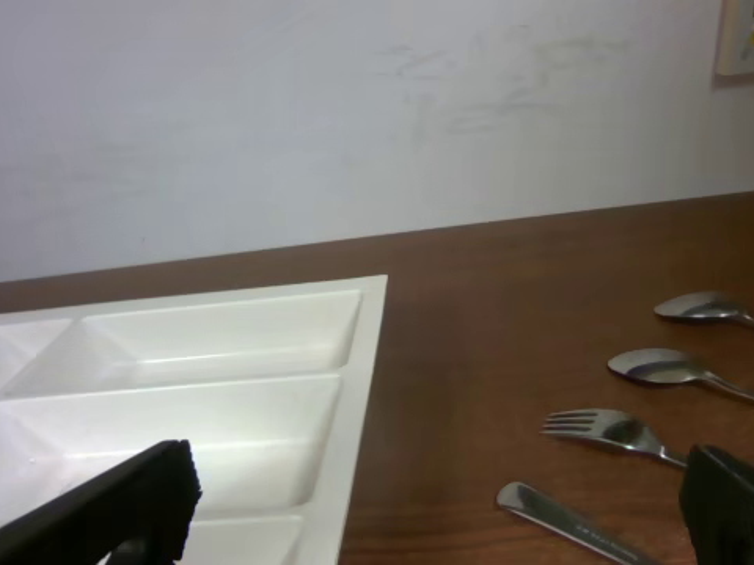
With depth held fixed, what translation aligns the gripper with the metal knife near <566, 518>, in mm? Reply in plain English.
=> The alignment correction needed for the metal knife near <566, 518> in the gripper's frame is 69 millimeters to the right and 154 millimeters down.
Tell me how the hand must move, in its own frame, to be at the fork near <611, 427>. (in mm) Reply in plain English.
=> Measured from the fingertips in the end effector's frame, the fork near <611, 427> lies 110 millimeters to the right, 143 millimeters down and 179 millimeters forward.
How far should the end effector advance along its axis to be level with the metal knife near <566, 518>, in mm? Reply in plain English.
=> The along-axis distance from the fingertips to the metal knife near <566, 518> works out to 120 millimeters.
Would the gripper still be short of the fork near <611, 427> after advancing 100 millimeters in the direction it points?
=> yes
